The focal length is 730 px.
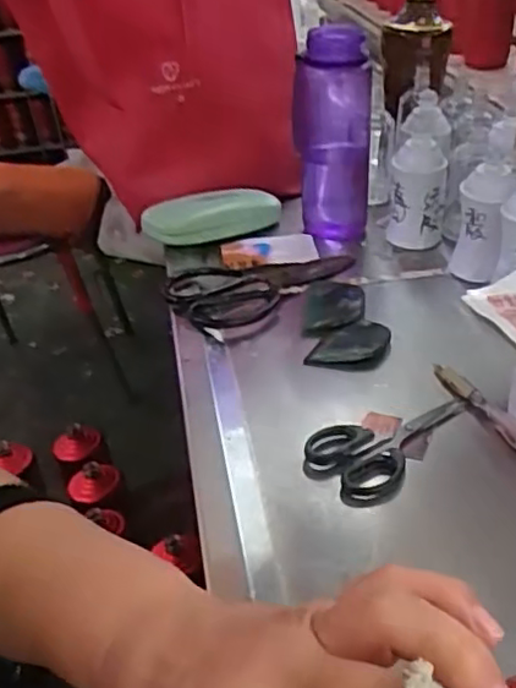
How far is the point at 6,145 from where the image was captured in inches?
108.99

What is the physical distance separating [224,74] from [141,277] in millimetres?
1388

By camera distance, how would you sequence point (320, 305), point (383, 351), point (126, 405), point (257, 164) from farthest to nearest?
point (126, 405)
point (257, 164)
point (320, 305)
point (383, 351)

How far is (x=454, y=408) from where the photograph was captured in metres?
0.545

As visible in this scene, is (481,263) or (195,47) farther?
(195,47)

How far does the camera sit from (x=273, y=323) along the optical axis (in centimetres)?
67.2

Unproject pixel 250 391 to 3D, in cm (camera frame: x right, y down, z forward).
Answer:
(-0.6, 3.9, 59.5)

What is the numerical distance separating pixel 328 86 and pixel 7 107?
223.6 cm

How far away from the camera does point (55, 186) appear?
1.562m

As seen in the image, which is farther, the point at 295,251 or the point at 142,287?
the point at 142,287

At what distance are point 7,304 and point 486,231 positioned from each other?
1689 mm

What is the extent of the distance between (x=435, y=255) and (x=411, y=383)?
0.238 metres

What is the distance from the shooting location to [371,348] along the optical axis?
603 millimetres

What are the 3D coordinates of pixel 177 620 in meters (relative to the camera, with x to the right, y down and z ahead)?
(-0.029, 0.098, 0.253)

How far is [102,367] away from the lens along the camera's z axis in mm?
1899

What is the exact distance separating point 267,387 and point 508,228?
25.6cm

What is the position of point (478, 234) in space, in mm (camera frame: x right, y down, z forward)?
(209, -102, 691)

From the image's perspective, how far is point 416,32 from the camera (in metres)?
0.923

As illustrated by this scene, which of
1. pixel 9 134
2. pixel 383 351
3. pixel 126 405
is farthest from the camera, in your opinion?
pixel 9 134

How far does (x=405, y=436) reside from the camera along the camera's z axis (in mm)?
515

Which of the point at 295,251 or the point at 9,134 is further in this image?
the point at 9,134

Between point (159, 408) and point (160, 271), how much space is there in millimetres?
564

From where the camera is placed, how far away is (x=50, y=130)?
2688 mm
